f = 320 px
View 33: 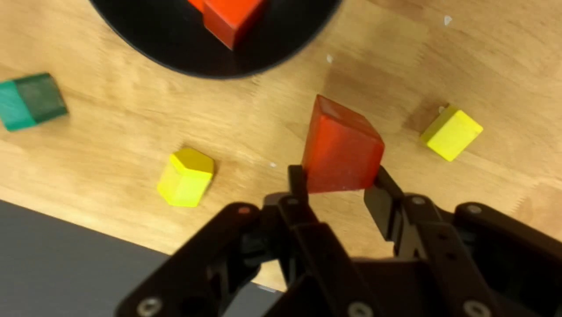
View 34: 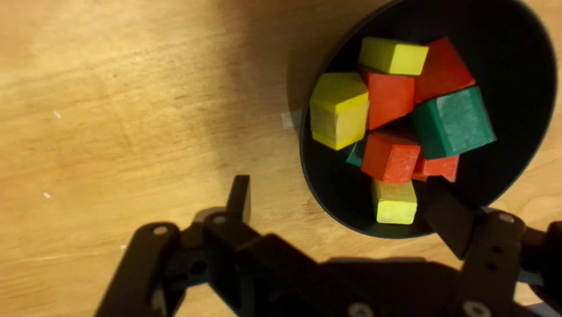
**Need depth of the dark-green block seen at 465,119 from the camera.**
21.7 cm

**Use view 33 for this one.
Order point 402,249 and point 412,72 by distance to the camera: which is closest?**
point 402,249

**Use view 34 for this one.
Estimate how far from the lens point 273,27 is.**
23.2 cm

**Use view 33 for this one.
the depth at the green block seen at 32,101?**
25.7 cm

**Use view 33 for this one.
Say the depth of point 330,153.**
14.7 cm

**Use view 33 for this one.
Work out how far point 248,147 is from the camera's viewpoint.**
29.9 cm

